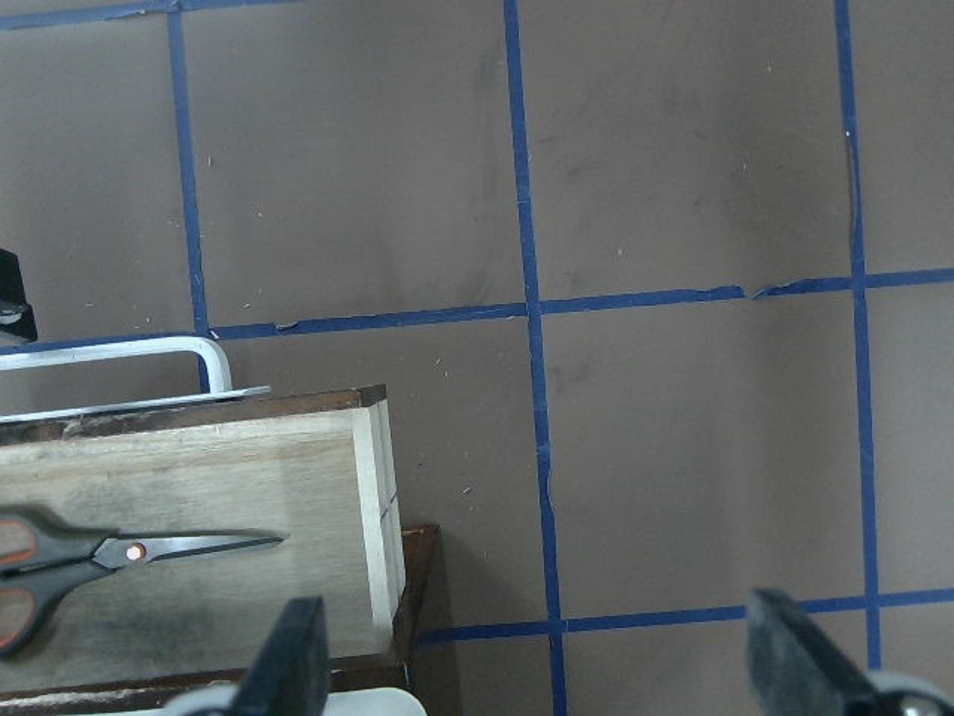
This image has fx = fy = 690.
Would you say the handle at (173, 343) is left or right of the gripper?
Left
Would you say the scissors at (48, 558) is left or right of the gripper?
Left
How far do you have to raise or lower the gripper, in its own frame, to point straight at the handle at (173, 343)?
3.4 cm up
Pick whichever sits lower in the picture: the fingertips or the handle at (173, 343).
The fingertips
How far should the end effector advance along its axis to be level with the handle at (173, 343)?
~34.5 cm
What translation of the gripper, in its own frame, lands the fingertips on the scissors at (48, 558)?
23.3 cm left, 6.2 cm down and 18.1 cm forward
